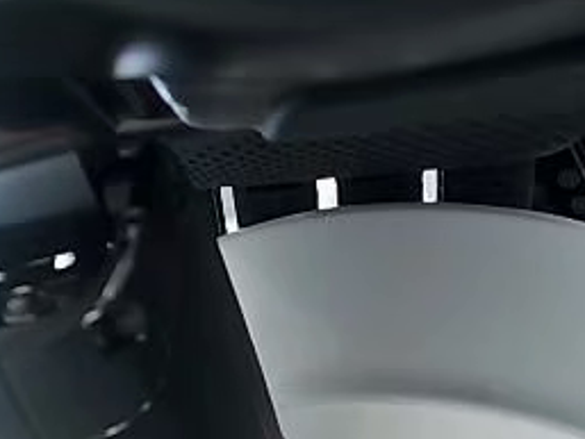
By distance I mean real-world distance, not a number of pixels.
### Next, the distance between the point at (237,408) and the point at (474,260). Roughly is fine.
7 cm.

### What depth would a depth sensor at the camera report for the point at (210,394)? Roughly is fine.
6 cm.

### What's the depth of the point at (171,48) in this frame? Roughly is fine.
5 cm.

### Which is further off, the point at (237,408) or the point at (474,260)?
The point at (474,260).

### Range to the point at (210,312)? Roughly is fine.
6 cm.

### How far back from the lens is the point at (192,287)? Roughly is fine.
6 cm.

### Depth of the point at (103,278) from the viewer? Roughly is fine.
6 cm.

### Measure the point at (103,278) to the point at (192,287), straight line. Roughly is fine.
1 cm.

